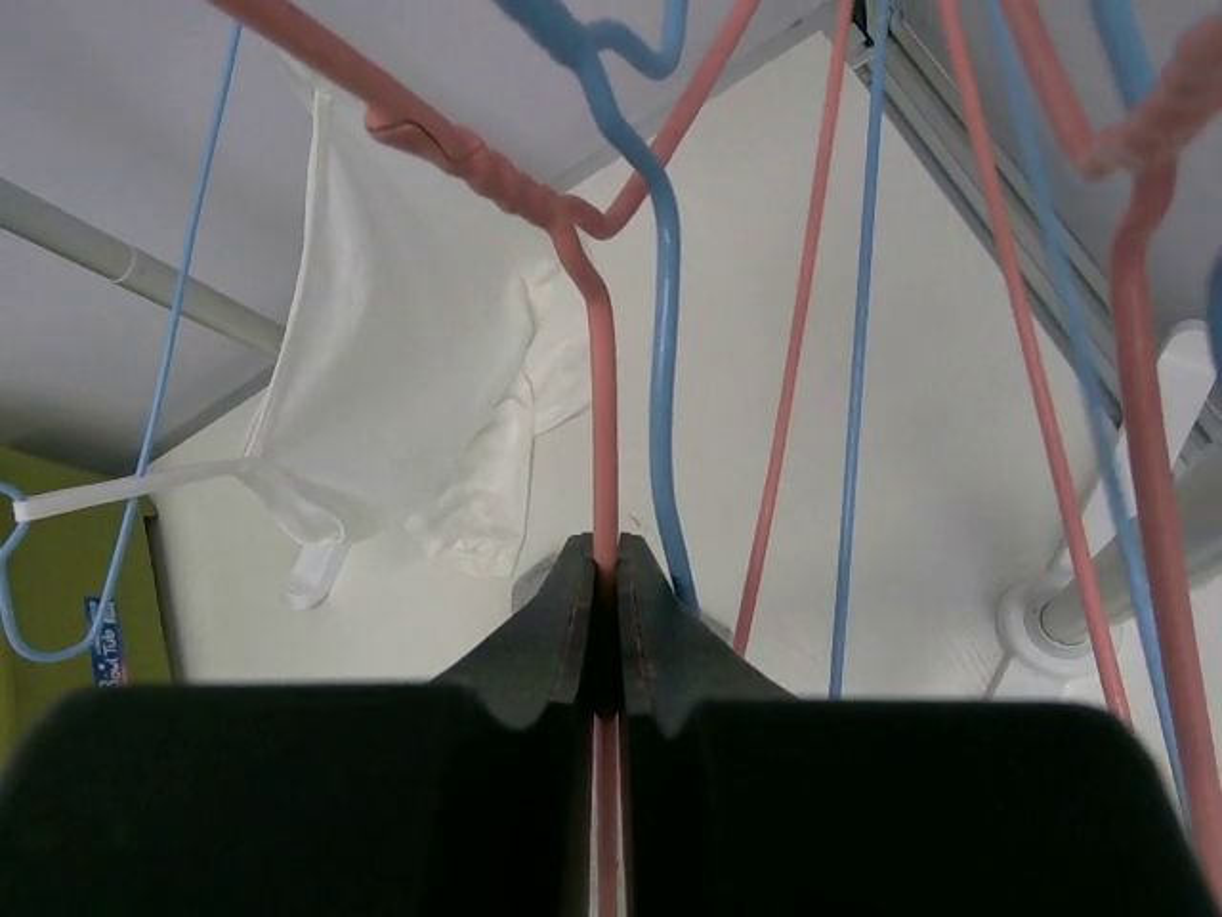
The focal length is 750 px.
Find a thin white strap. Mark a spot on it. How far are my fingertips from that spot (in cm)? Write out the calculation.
Where the fingertips would meet: pixel (606, 556), depth ≈ 14.9 cm
Thin white strap: pixel (111, 491), depth ≈ 33.3 cm
Forward = object depth − fingertip depth = 33.3 − 14.9 = 18.4 cm
Right of the fingertips ≈ -22.5 cm
Down from the fingertips ≈ -0.7 cm
Total distance = √(forward² + right² + down²) = √(18.4² + (-22.5)² + (-0.7)²) = 29.1 cm
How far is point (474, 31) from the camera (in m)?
0.510
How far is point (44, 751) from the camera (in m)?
0.032
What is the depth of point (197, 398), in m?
0.730
